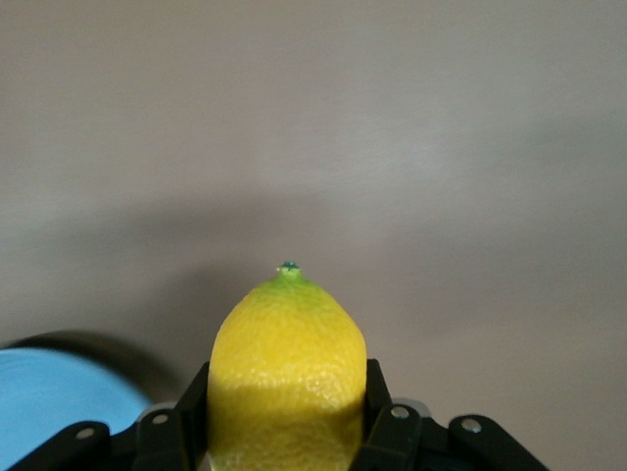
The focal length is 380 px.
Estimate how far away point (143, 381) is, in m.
0.277
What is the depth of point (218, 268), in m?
0.271
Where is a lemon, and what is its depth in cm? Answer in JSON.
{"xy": [286, 385], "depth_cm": 11.0}
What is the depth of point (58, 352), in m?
0.254
